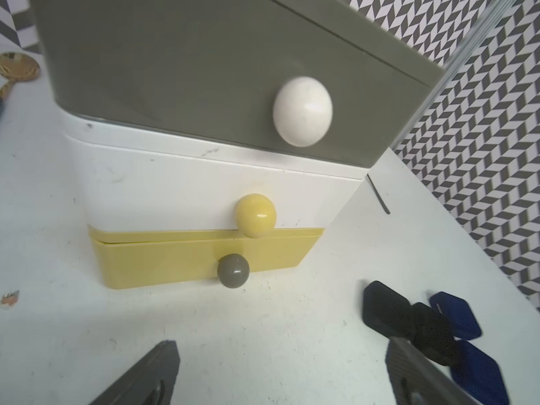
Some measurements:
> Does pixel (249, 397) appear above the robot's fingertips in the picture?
no
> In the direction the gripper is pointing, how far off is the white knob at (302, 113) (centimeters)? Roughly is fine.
6 centimeters
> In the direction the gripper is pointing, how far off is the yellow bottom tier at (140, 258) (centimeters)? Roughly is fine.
8 centimeters
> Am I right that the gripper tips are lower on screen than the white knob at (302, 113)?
yes
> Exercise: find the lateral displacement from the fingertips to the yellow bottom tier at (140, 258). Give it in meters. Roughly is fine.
0.10 meters left
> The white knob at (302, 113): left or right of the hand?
right
